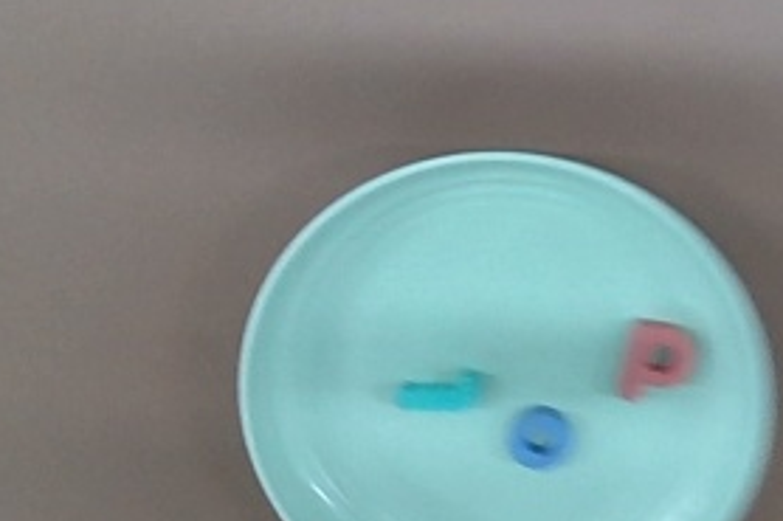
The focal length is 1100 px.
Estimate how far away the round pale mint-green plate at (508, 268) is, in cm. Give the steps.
True size ≈ 19.9 cm
Edge pixels: (240, 394), (773, 394)
Size in pixels = 773 − 240 = 533 px
Distance from the camera = focal length × true size / size in pixels = 1100 × 19.9 / 533 = 41.1 cm
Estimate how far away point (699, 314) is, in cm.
41.3
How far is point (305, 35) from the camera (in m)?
0.397
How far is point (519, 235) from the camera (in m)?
0.412
